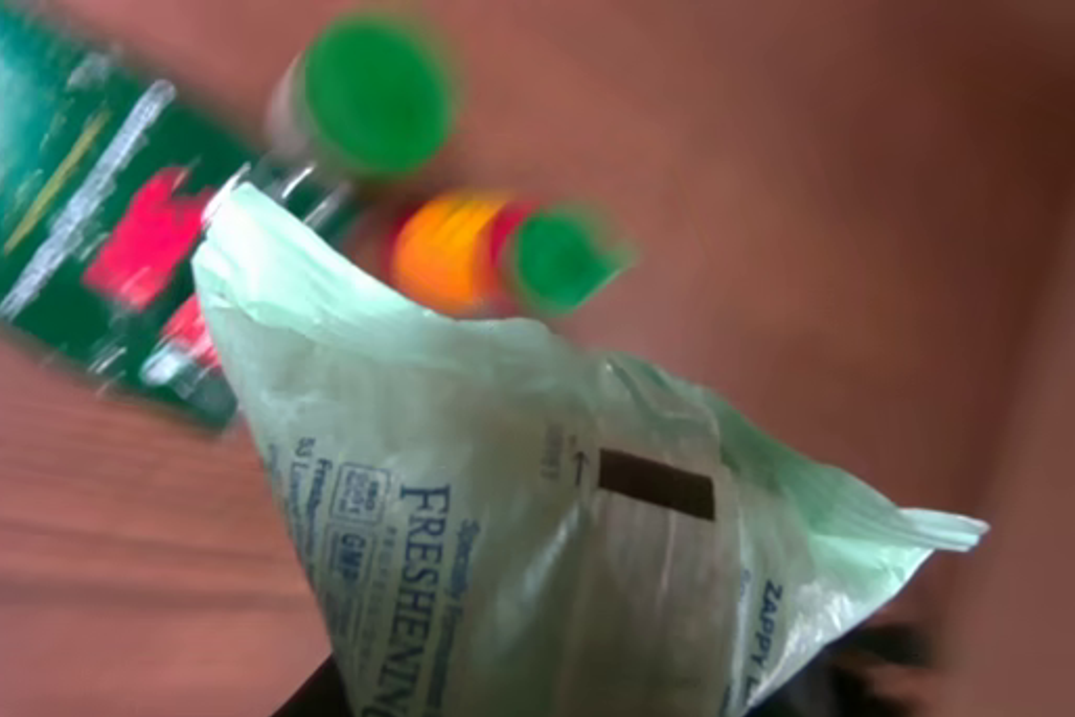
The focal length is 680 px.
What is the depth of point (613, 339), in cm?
47.7
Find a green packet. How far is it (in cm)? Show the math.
Position in the image: (49, 166)
Endpoints: (0, 323), (119, 63)
Size in pixels = √((119 − 0)² + (323 − 63)²) = 286 px
Actual size ≈ 12.9 cm
Depth = focal length × actual size ÷ size in pixels = 680 × 12.9 ÷ 286 = 30.7 cm
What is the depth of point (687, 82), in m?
0.48
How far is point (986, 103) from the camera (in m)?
0.67
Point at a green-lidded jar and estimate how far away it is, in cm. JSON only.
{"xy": [360, 118], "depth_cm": 28.5}
